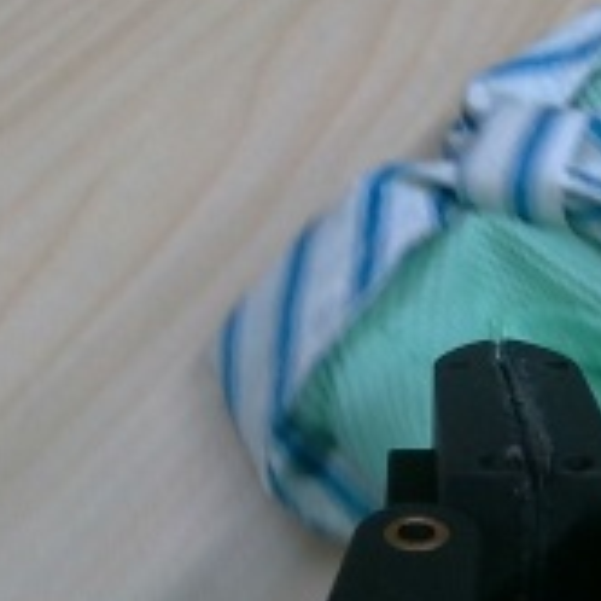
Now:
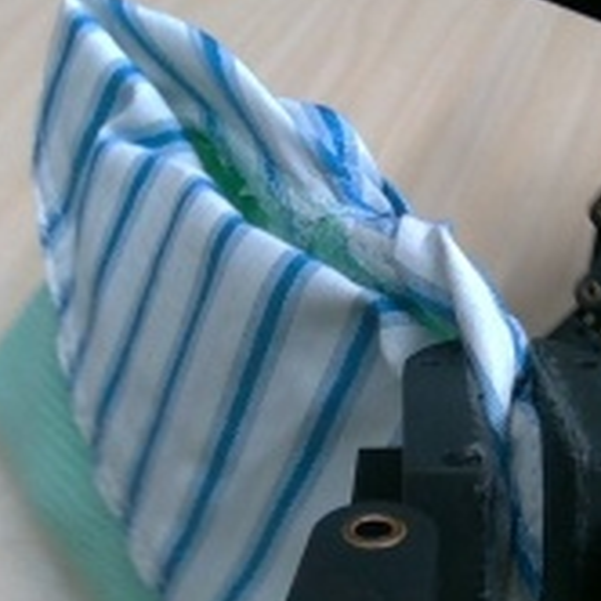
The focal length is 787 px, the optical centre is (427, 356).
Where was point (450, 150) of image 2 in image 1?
out of view
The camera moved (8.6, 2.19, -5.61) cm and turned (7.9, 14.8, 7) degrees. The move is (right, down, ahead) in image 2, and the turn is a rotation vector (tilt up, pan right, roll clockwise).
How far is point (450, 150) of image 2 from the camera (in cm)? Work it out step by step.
Same point in image 1: out of view, so can't triangulate
Depth ~ 30.2 cm
